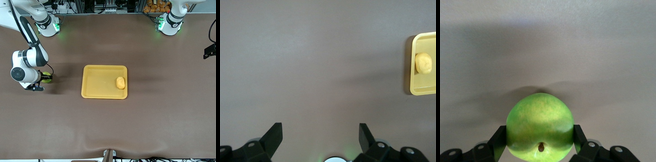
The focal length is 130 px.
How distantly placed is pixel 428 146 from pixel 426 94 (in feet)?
0.90

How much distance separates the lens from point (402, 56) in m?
0.55

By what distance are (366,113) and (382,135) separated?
0.496 feet

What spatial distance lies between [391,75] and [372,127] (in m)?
0.26

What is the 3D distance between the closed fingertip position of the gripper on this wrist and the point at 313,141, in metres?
0.54

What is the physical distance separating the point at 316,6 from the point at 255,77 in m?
0.39

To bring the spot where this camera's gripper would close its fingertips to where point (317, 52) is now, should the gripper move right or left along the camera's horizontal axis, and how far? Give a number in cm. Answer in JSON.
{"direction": "left", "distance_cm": 3.7}

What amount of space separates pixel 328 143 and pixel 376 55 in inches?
18.75

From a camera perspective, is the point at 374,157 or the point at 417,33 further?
the point at 417,33

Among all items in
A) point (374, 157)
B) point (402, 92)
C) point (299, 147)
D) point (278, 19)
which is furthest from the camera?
point (299, 147)

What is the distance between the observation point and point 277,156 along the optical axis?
2.187 feet

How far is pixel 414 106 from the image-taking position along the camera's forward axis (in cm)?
60.2

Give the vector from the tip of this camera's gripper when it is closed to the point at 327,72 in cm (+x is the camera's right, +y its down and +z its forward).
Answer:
(0.5, -10.4, 40.1)

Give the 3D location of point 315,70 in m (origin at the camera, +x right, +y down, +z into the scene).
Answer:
(-0.059, -0.052, 0.563)

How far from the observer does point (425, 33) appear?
1.689 ft

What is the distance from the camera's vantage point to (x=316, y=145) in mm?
650

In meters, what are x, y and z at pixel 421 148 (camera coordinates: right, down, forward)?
(0.465, 0.330, 0.653)

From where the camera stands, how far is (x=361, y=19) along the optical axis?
0.52 m

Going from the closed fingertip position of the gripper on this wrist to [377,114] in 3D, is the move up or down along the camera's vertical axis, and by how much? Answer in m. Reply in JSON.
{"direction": "down", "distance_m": 0.089}

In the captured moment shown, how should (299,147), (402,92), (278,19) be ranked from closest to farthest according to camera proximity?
(278,19)
(402,92)
(299,147)

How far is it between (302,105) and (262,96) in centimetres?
18.4

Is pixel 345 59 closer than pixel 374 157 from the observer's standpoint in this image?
No

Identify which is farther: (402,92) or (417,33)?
(402,92)

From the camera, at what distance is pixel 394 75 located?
1.869 ft

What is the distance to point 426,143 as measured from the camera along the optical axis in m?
0.65

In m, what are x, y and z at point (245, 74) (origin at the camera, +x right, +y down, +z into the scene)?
(-0.363, -0.034, 0.565)

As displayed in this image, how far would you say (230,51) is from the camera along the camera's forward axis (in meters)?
0.54
